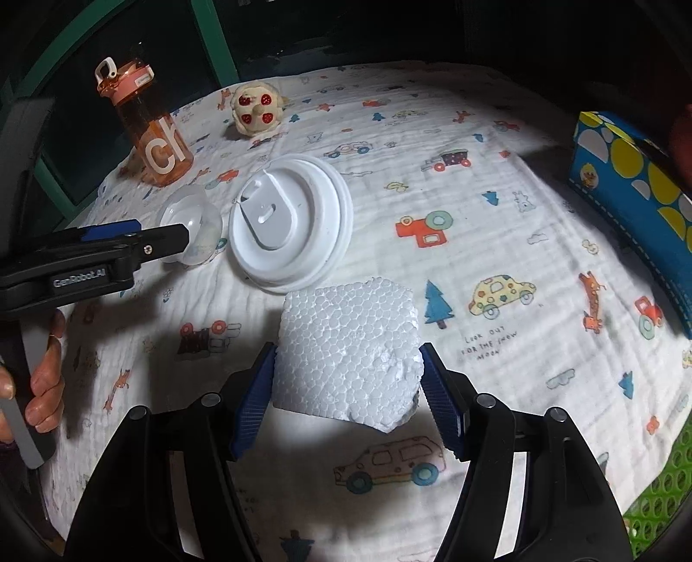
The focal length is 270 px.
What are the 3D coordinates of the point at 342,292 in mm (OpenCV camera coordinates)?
(-3, 6, 119)

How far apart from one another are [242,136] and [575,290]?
460mm

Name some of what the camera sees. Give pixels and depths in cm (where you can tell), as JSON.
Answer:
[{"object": "green basket", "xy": [658, 497]}, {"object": "lid", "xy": [290, 225], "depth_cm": 15.1}, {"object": "white foam block", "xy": [346, 355], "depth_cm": 10.4}]

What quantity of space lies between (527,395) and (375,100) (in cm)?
43.0

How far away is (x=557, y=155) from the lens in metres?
0.221

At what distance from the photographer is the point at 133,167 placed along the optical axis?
0.432 metres

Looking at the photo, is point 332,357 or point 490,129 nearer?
point 332,357

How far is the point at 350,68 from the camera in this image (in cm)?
44.9

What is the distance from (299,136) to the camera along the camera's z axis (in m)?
0.312

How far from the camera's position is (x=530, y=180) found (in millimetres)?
201

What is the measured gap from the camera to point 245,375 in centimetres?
8.7

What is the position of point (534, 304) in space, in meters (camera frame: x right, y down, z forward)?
(0.117, 0.016, 0.138)

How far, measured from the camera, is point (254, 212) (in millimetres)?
161

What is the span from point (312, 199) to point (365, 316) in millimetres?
76

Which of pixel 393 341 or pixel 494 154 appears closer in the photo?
pixel 393 341

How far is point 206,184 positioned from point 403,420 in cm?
32.9

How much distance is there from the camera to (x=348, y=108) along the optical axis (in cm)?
34.9

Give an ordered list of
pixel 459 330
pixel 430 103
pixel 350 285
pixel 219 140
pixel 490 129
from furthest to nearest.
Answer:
pixel 219 140, pixel 430 103, pixel 490 129, pixel 459 330, pixel 350 285
